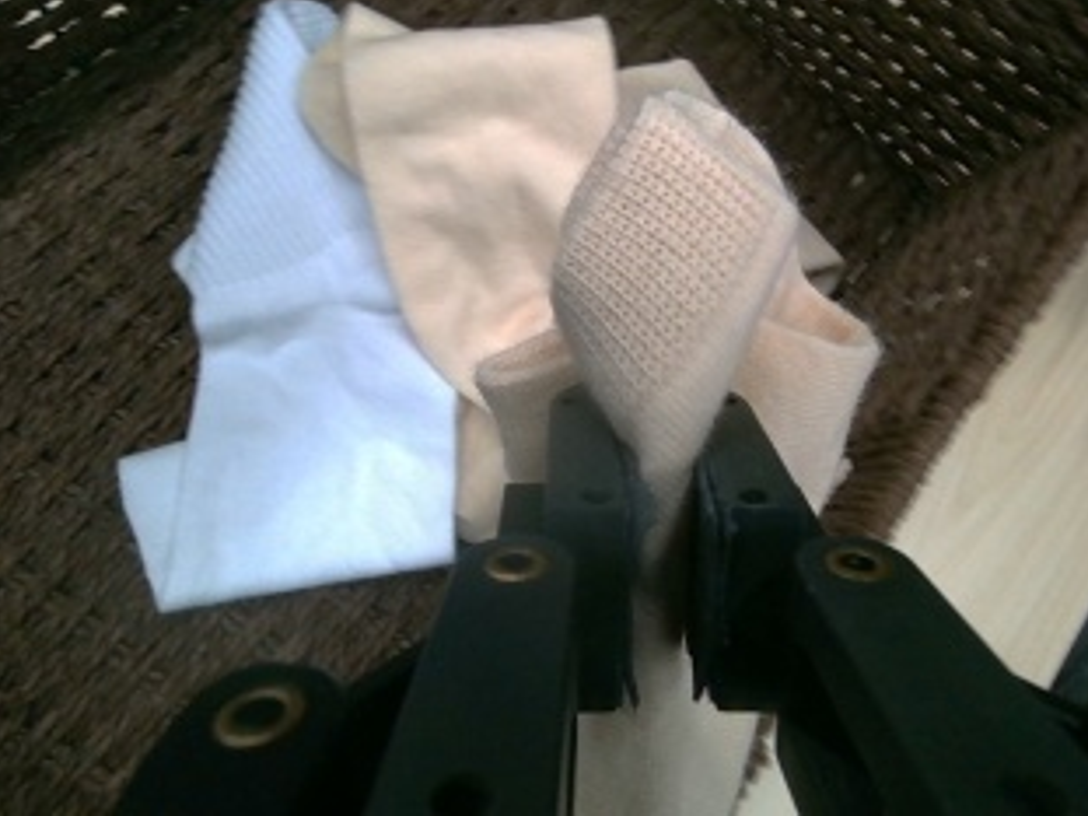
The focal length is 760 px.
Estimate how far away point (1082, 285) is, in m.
0.339
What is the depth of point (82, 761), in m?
0.207
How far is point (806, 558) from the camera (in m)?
0.072
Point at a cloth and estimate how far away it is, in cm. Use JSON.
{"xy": [295, 499], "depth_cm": 22.5}
